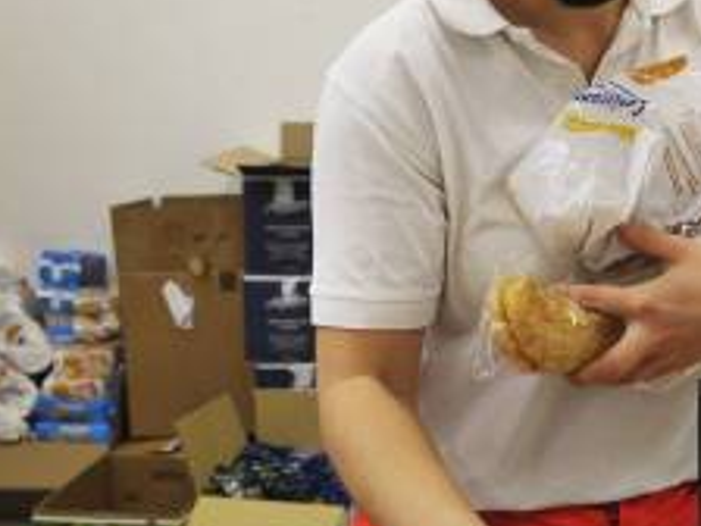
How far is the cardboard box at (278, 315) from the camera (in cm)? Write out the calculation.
Opposite edges: (276, 276), (276, 366)
Real size ≈ 25.8 cm
Apparent size = 366 − 276 = 90 px
Focal length ≈ 1220 px
Depth = focal length × real size / apparent size = 1220 × 25.8 / 90 = 349.7 cm
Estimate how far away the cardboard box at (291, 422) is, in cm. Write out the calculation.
Opposite edges: (254, 418), (318, 418)
Real size ≈ 18.3 cm
Apparent size = 318 − 254 = 64 px
Depth = focal length × real size / apparent size = 1220 × 18.3 / 64 = 348.8 cm
